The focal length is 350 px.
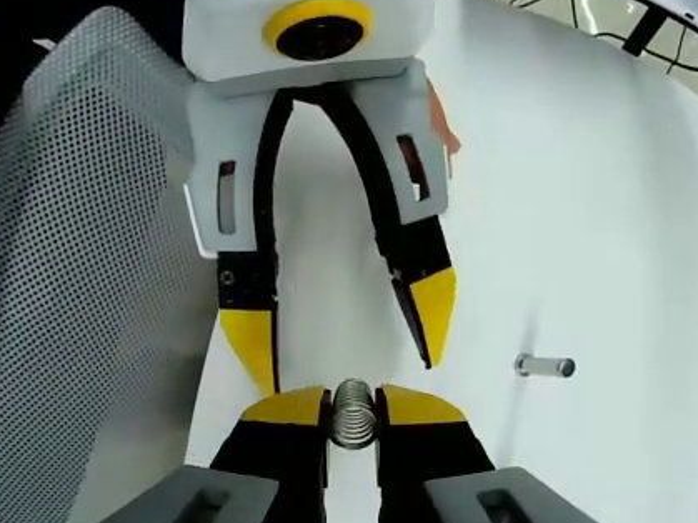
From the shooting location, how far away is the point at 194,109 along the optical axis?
0.363 ft

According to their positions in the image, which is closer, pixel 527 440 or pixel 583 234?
pixel 527 440

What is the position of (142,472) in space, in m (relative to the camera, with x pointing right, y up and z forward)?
(-0.169, -0.180, 0.219)

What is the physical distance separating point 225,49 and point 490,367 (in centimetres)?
23.7

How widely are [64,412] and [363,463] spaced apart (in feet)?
0.676

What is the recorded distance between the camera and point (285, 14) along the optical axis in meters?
0.064

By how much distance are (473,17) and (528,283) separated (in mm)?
299

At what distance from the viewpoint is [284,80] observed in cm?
10.6

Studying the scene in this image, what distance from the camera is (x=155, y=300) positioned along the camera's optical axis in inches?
9.07

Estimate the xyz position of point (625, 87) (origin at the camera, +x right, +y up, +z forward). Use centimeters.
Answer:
(34.0, 20.2, 29.2)

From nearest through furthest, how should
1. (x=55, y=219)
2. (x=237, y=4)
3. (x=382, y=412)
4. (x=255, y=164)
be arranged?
(x=237, y=4) < (x=382, y=412) < (x=255, y=164) < (x=55, y=219)

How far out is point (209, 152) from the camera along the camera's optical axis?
116 millimetres

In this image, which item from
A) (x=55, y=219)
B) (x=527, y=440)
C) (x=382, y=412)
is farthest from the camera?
(x=527, y=440)

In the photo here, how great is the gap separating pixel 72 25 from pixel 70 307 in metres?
0.163

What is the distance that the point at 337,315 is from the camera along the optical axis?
23.7 centimetres

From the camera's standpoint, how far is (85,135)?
150 mm

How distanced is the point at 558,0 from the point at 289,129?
206.0 cm

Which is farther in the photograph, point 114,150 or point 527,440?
point 527,440

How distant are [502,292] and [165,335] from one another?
25.4 cm

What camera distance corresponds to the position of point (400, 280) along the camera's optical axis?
143 mm

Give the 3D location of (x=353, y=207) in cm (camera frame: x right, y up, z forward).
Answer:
(0.4, 3.9, 25.6)

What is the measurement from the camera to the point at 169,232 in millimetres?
232

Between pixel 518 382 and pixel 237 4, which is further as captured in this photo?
pixel 518 382
